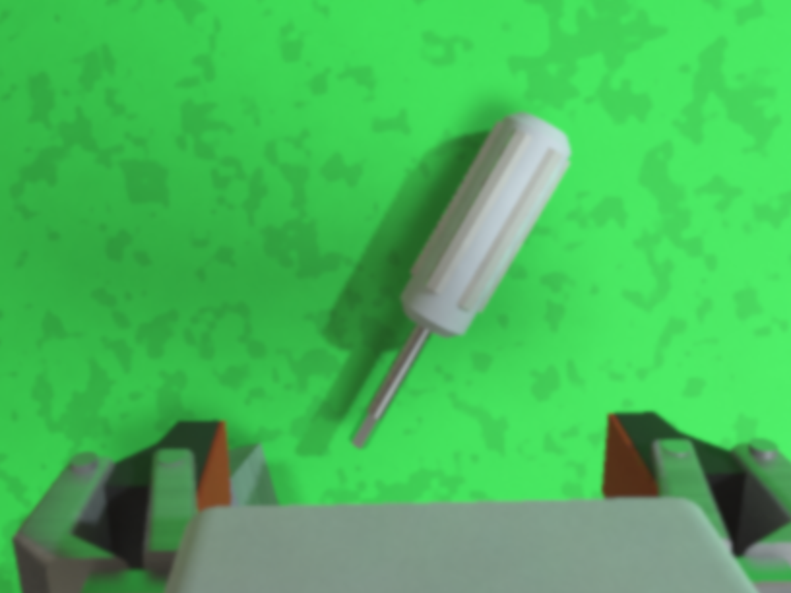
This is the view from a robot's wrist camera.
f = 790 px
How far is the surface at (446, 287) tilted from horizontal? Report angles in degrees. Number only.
7

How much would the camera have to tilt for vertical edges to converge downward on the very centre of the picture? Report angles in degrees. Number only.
9

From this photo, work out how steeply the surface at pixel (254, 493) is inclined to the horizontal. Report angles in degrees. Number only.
90

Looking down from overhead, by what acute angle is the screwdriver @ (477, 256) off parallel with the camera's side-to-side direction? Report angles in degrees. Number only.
60

